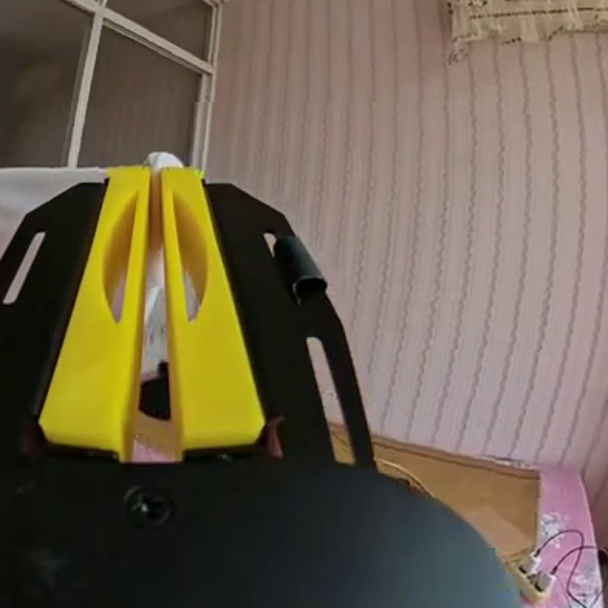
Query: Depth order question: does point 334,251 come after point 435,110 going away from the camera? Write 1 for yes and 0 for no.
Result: 1
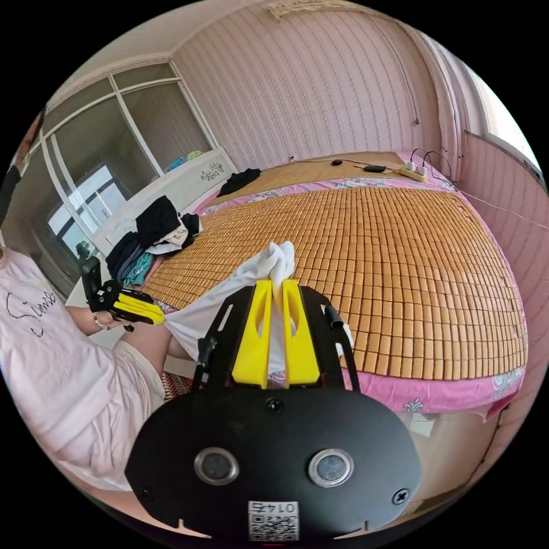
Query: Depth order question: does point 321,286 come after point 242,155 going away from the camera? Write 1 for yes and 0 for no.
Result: 0
